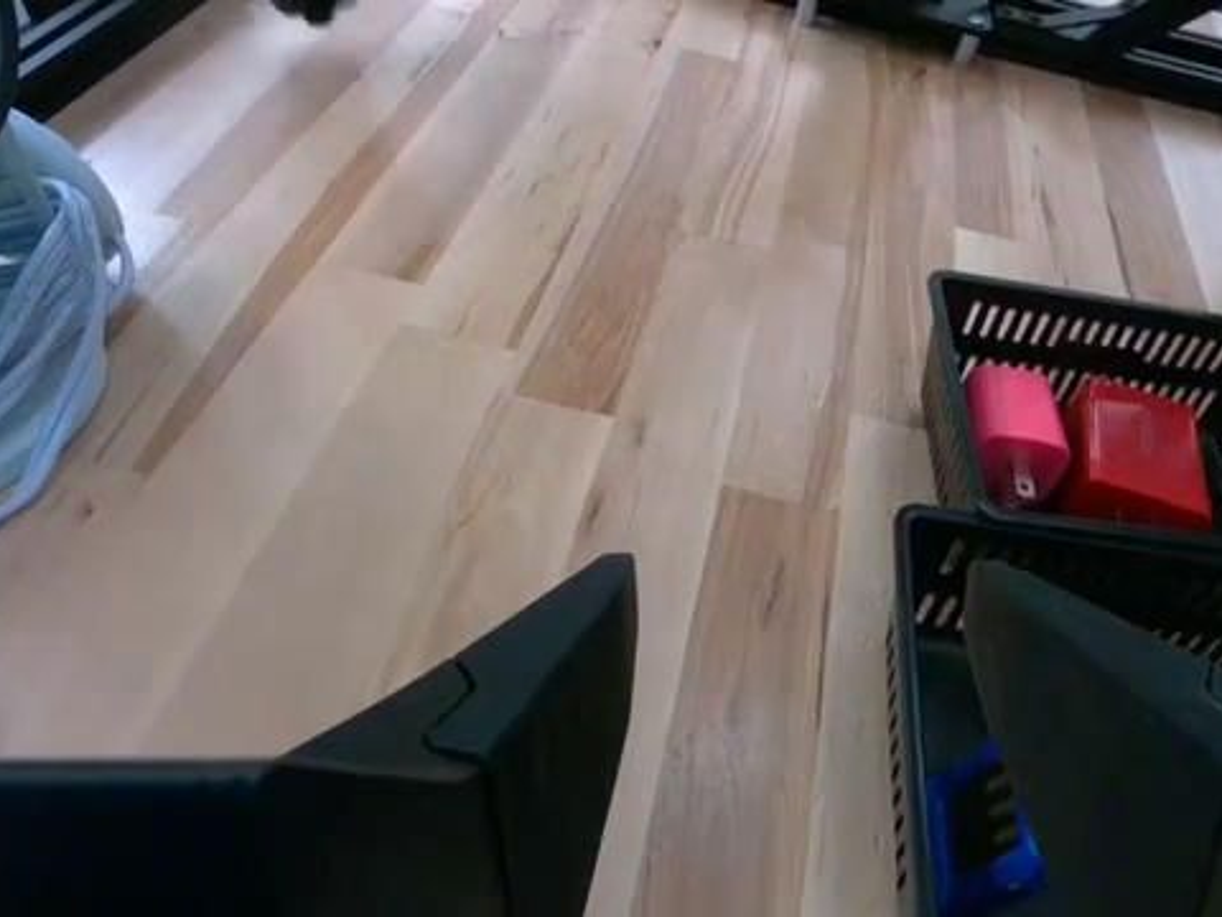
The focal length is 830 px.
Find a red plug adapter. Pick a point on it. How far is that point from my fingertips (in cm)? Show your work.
Where the fingertips would meet: at (804, 609), depth ≈ 11.0 cm
Red plug adapter: at (1139, 485), depth ≈ 29.4 cm
Ahead = object depth − fingertip depth = 29.4 − 11.0 = 18.4 cm
Right of the fingertips ≈ 13.7 cm
Down from the fingertips ≈ -1.2 cm
Total distance = √(ahead² + right² + down²) = √(18.4² + 13.7² + (-1.2)²) = 23.0 cm
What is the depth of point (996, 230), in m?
0.435
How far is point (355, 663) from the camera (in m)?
0.242
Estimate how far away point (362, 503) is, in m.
0.275
